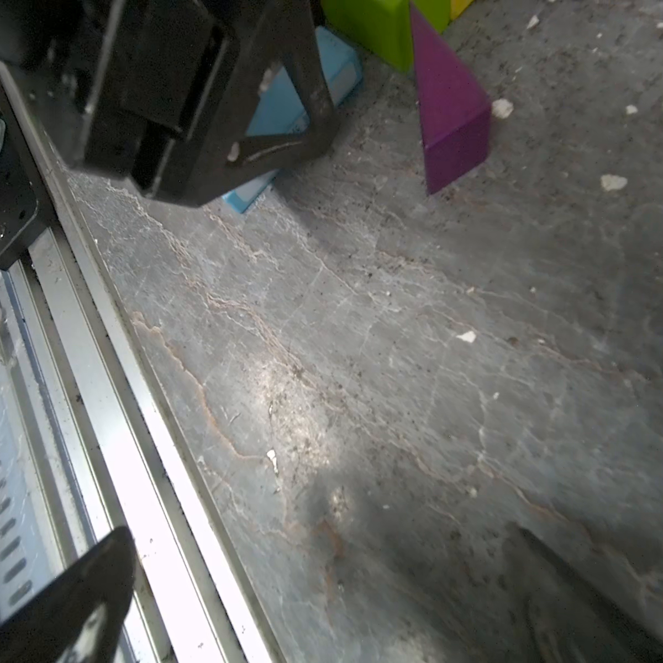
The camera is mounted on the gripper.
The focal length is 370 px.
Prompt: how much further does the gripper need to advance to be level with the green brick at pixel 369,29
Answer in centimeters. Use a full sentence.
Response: The fingertips would draw even with the green brick at pixel 369,29 after a forward move of 14.2 cm.

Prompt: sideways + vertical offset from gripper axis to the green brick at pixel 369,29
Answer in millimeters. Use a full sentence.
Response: In the gripper's frame, pointing the fingers straight at the green brick at pixel 369,29 calls for a shift of 18 mm right and 127 mm up.

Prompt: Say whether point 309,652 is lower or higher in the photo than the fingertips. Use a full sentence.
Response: Point 309,652 is lower in the photo.

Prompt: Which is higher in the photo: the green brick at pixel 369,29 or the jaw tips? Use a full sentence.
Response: The green brick at pixel 369,29 is higher in the photo.

